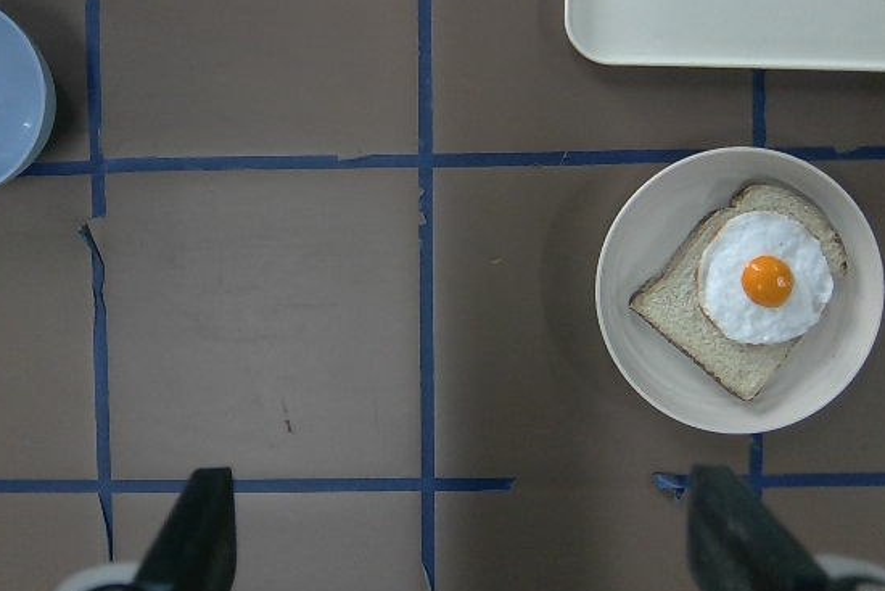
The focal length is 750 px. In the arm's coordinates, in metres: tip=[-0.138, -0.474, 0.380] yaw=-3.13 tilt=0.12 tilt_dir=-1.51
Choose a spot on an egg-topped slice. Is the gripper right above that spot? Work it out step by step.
Egg-topped slice: at (763, 272)
Going straight down, the gripper lands at: (423, 303)
Error right in the picture ≈ 0.231 m
Error up in the picture ≈ 0.019 m
Picture right, in the arm's axes = (cos(yaw), sin(yaw)) = (cos(-3.13), sin(-3.13)) = (-1.000, -0.012)
Picture up, in the arm's axes = (-sin(yaw), cos(yaw)) = (0.012, -1.000)
Move = error right * picture right + error up * picture up = 0.231 * (-1.000, -0.012) + 0.019 * (0.012, -1.000) = (-0.231, -0.022) m
Goal = tip + move = (-0.138, -0.474) + (-0.231, -0.022) = (-0.369, -0.496) m
Distance to move = sqrt((-0.231)^2 + (-0.022)^2) = 0.232 m
Lined up (within 0.02 m)? 0.232 >= 0.02, so no
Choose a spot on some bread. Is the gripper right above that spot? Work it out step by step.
Bread: at (666, 303)
Going straight down, the gripper lands at: (423, 303)
Error right in the picture ≈ 0.169 m
Error up in the picture ≈ -0.001 m
Picture right, in the arm's axes = (cos(yaw), sin(yaw)) = (cos(-3.13), sin(-3.13)) = (-1.000, -0.012)
Picture up, in the arm's axes = (-sin(yaw), cos(yaw)) = (0.012, -1.000)
Move = error right * picture right + error up * picture up = 0.169 * (-1.000, -0.012) + (-0.001) * (0.012, -1.000) = (-0.169, -0.001) m
Goal = tip + move = (-0.138, -0.474) + (-0.169, -0.001) = (-0.307, -0.475) m
Distance to move = sqrt((-0.169)^2 + (-0.001)^2) = 0.169 m
Lined up (within 0.02 m)? 0.169 >= 0.02, so no
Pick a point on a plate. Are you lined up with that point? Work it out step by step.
Plate: at (699, 184)
Going straight down, the gripper lands at: (423, 303)
Error right in the picture ≈ 0.196 m
Error up in the picture ≈ 0.082 m
Picture right, in the arm's axes = (cos(yaw), sin(yaw)) = (cos(-3.13), sin(-3.13)) = (-1.000, -0.012)
Picture up, in the arm's axes = (-sin(yaw), cos(yaw)) = (0.012, -1.000)
Move = error right * picture right + error up * picture up = 0.196 * (-1.000, -0.012) + 0.082 * (0.012, -1.000) = (-0.195, -0.084) m
Goal = tip + move = (-0.138, -0.474) + (-0.195, -0.084) = (-0.333, -0.558) m
Distance to move = sqrt((-0.195)^2 + (-0.084)^2) = 0.212 m
Lined up (within 0.02 m)? 0.212 >= 0.02, so no
